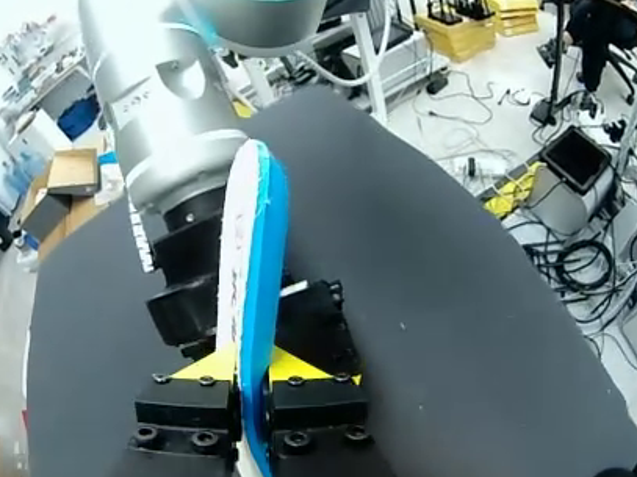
The camera's distance to point (478, 39) comes out to 168.5 centimeters.
Point (443, 288) and point (478, 39) are 213.1 centimeters apart.
Point (475, 229) is at a depth of 32.4 centimeters.
Point (233, 149) is at a depth of 19.8 centimeters.
Point (338, 357) and point (443, 288) differ in depth, and the closer of them is point (338, 357).
Point (341, 441) is at a depth of 7.1 centimeters.
The distance of point (351, 268) from point (341, 441) is about 26.9 centimeters.
Between point (338, 357) and point (475, 229), the distance is 20.3 centimeters.
